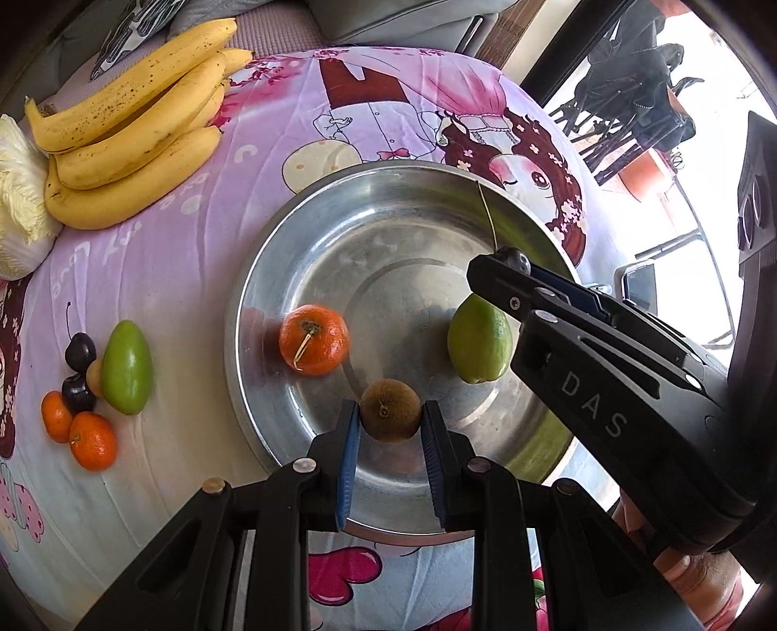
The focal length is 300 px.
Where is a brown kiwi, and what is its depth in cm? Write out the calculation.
Position in the image: (389, 406)
Opposite edges: (390, 378), (390, 442)
Apparent size = 442 - 378 = 64 px
Real size: about 2.6 cm
Depth = focal length * real size / apparent size = 300 * 2.6 / 64 = 12.2 cm
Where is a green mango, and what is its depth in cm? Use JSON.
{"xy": [479, 329], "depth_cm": 16.0}
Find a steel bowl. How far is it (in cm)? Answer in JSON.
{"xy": [379, 244], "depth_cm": 19.3}
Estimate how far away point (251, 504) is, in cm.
6.4
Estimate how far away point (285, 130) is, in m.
0.20
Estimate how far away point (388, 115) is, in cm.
22.1
